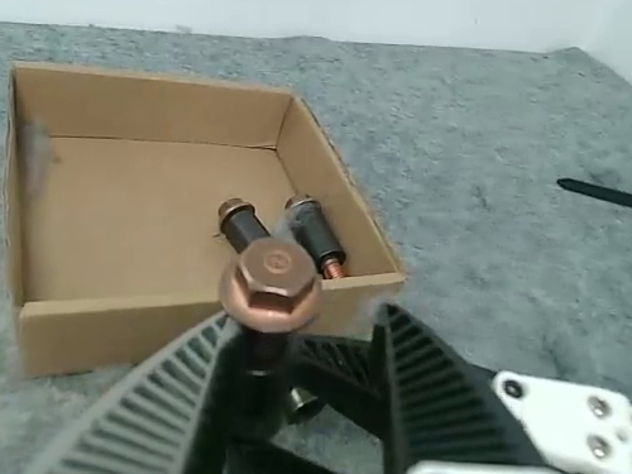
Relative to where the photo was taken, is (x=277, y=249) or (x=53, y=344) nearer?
(x=277, y=249)

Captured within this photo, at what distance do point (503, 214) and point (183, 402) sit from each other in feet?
1.185

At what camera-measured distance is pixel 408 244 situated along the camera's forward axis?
1.211 ft

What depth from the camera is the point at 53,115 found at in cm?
31.9

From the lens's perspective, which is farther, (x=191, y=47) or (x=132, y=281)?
(x=191, y=47)

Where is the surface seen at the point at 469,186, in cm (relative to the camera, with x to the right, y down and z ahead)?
(11.6, -3.8, 43.0)

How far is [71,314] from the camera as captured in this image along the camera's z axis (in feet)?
0.659

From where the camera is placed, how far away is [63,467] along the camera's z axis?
0.080 meters

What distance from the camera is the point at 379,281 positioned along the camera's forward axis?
0.262 metres

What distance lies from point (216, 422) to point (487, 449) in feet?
0.150

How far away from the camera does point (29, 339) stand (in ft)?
0.668

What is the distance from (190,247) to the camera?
0.966 feet

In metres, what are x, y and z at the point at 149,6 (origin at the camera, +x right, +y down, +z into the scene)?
(-0.143, -0.198, 0.490)

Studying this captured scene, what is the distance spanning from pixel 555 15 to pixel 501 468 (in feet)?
2.504

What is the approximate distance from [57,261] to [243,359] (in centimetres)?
18.4

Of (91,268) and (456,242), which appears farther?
(456,242)

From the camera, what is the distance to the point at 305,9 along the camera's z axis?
1.828 feet

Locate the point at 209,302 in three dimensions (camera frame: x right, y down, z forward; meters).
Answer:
(-0.041, 0.026, 0.221)

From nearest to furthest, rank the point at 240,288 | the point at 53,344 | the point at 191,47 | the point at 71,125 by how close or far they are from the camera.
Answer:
the point at 240,288 < the point at 53,344 < the point at 71,125 < the point at 191,47

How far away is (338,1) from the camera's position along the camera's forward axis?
22.38 inches

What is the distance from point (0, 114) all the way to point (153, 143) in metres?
0.089

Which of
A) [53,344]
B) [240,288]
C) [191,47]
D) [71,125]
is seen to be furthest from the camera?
[191,47]

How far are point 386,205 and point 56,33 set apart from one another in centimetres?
28.1
